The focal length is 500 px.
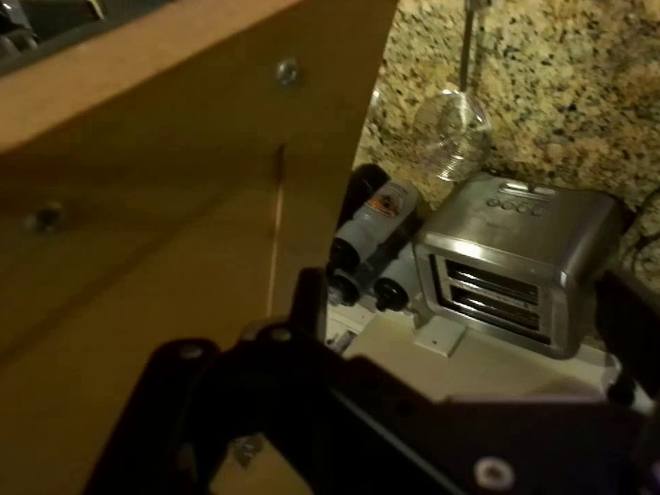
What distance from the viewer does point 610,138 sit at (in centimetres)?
67.2

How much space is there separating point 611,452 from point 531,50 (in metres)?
0.700

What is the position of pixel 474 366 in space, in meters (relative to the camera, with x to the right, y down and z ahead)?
(0.242, 0.200, 0.825)

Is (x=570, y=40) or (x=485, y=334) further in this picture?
(x=485, y=334)

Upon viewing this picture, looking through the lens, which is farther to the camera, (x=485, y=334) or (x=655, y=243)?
(x=485, y=334)

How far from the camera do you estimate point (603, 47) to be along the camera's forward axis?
607 mm

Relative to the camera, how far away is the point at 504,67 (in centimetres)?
70.7

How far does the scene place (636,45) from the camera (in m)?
0.582

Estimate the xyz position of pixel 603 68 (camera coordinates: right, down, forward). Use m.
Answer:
(0.351, -0.230, 0.622)

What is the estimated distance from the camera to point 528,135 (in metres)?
0.751

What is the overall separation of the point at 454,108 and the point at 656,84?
0.294 metres

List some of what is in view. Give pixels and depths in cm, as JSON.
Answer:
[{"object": "toaster", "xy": [504, 227], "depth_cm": 71.8}, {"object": "counter", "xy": [566, 90], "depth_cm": 67.0}, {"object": "strainer", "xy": [454, 130], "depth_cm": 83.0}]

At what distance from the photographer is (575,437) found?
3.31 inches

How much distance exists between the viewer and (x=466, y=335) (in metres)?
0.878

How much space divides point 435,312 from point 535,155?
30.6 cm

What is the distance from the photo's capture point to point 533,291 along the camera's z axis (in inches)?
26.78

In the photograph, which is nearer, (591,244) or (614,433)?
(614,433)

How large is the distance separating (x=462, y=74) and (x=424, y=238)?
255 mm
